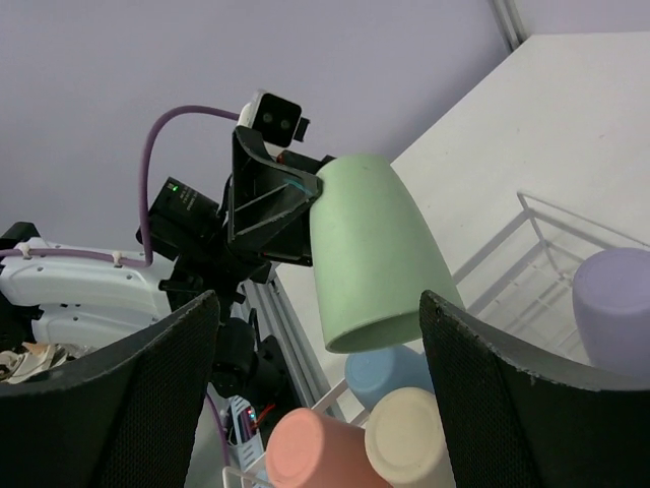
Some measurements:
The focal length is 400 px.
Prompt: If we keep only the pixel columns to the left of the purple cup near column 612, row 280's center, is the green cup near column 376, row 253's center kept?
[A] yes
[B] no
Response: [A] yes

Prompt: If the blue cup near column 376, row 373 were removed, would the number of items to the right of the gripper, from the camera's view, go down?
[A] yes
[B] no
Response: [A] yes

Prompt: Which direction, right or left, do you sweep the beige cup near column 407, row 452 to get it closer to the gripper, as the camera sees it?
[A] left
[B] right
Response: [A] left

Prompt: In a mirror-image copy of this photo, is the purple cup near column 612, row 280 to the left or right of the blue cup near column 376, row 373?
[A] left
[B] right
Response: [A] left

